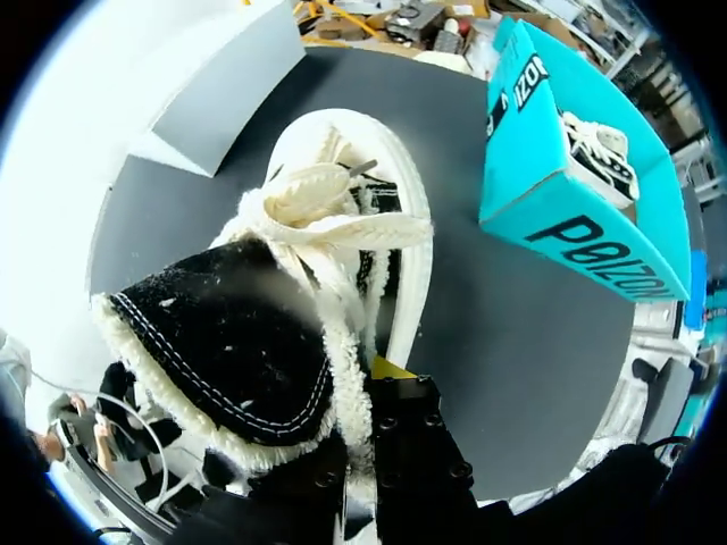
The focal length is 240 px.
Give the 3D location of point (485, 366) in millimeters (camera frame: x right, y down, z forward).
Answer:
(142, 114, 241)

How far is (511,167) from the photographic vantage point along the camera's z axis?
186mm

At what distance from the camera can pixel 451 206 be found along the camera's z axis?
0.864ft

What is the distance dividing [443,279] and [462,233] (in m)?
0.06

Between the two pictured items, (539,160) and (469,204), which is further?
(469,204)

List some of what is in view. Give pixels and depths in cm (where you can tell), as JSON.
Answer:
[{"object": "shoe", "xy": [261, 341]}, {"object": "shoebox", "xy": [545, 194], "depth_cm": 13.9}, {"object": "grey box", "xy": [215, 85]}]

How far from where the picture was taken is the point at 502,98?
21.1 centimetres

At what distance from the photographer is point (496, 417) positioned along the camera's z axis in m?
0.23

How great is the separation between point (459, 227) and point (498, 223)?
0.05m

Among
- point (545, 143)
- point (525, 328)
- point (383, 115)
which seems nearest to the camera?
point (545, 143)

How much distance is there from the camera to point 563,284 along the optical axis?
0.24m

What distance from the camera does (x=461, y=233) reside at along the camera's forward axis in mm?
260

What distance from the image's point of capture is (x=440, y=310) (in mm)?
253

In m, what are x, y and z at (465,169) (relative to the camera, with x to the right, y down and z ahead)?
(0.127, -0.126, 0.267)

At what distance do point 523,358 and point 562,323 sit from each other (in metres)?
0.08

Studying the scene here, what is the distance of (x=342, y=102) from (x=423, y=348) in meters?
0.34

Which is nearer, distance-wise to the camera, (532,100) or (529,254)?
(532,100)

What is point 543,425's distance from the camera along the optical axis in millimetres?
223
